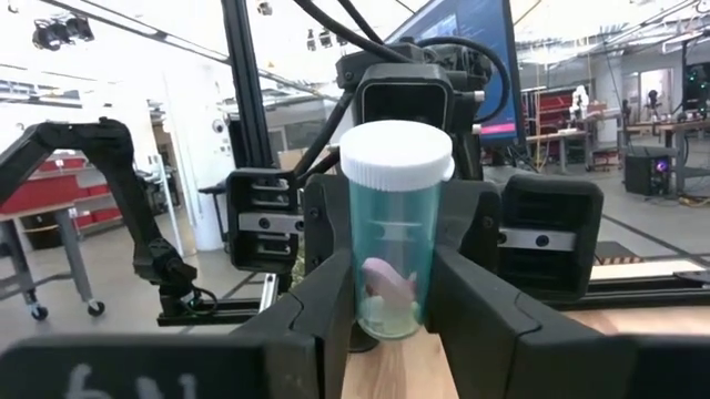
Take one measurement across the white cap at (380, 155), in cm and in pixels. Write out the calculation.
True span ≈ 2.5 cm
Edges: (340, 155), (450, 155)
Span in pixels = 450 − 340 = 110 px
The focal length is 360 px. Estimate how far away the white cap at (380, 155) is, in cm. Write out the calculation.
Depth = focal length × true span / span in pixels = 360 × 2.5 / 110 = 8.2 cm
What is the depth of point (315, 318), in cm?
6.7
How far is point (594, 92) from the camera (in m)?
5.006
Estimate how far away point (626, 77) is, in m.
4.812
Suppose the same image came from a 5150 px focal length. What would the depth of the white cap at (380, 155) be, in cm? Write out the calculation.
Depth = focal length × true span / span in pixels = 5150 × 2.5 / 110 = 117.0 cm
